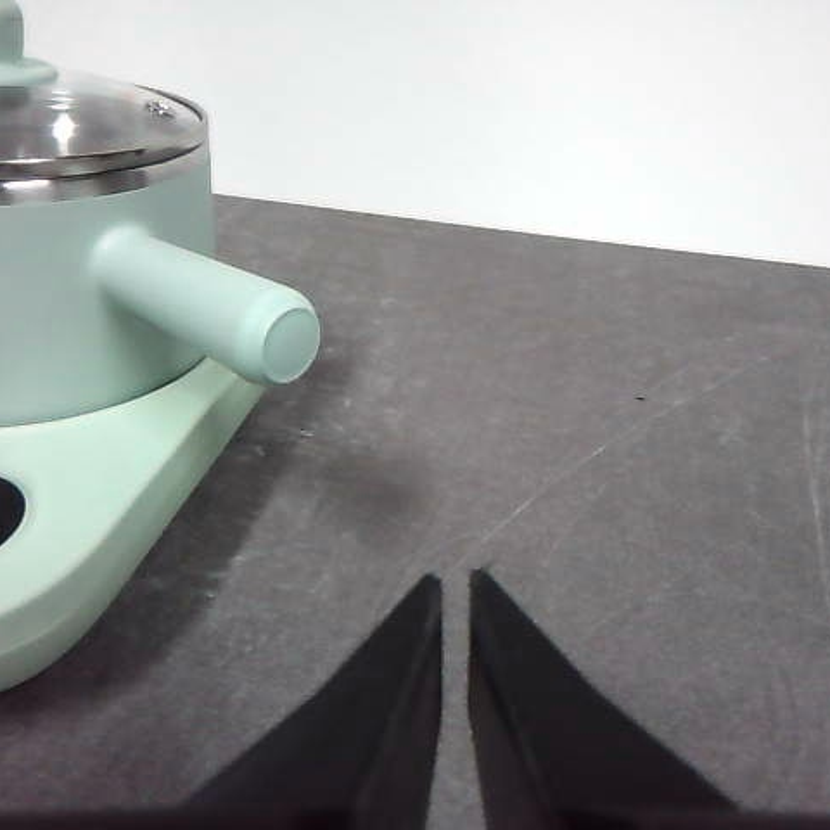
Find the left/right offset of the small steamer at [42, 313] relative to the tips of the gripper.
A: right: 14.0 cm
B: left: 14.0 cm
B
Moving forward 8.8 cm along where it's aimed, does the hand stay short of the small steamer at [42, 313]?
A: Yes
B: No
A
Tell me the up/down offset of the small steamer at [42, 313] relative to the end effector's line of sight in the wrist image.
up: 0.7 cm
